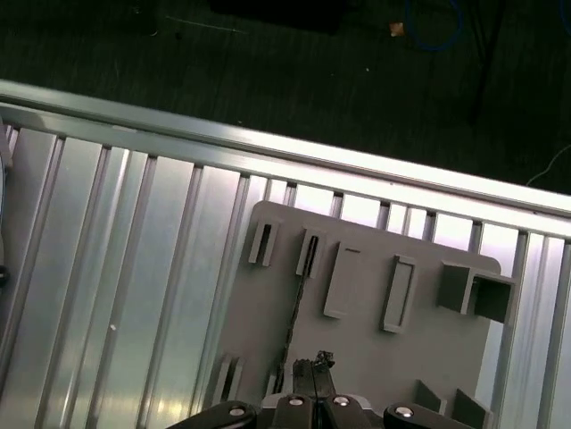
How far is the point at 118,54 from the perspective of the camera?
3.666ft

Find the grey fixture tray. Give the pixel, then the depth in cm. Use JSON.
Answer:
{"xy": [427, 357], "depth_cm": 27.9}

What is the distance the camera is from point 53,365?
0.282 metres

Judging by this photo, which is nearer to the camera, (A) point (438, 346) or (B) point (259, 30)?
(A) point (438, 346)

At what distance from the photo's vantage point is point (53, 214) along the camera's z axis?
28.7 cm

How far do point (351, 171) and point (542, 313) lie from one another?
0.647 ft

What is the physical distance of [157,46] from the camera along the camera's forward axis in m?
1.116

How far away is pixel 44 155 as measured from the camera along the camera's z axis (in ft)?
0.950

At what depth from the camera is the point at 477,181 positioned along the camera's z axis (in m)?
0.294

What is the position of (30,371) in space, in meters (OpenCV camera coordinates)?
(-0.204, 0.122, 0.281)

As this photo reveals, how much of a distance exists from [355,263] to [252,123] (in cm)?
90.7

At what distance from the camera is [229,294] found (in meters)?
0.286

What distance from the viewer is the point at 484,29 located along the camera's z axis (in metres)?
1.097

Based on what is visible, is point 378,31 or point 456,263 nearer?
point 456,263

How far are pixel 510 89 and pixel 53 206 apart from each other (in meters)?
1.323

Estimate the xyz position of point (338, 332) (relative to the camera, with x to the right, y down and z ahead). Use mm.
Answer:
(43, 89, 280)

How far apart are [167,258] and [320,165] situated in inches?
5.84
